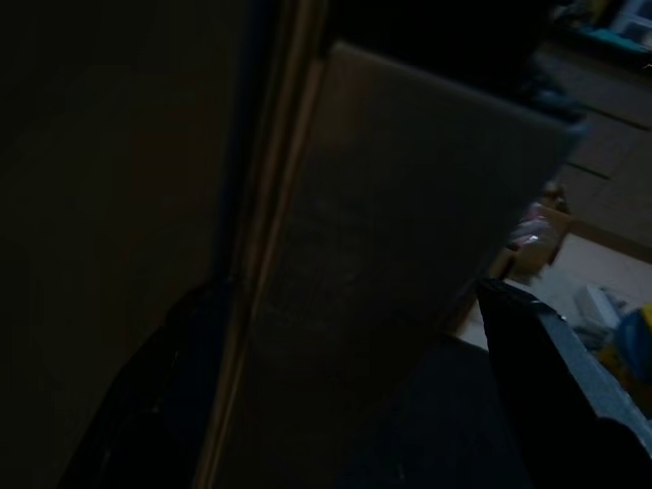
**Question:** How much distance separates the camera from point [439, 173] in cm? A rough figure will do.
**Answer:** 8 cm

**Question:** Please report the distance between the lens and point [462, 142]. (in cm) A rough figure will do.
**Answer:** 7 cm

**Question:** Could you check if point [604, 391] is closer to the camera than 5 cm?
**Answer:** no

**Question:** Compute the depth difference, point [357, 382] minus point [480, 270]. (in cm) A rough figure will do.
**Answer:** 2 cm

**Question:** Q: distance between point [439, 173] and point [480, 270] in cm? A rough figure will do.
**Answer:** 3 cm

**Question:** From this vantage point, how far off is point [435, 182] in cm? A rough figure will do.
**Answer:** 8 cm

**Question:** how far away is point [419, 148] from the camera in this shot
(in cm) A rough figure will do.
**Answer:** 7 cm

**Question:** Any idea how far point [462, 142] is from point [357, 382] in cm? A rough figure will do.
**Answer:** 7 cm

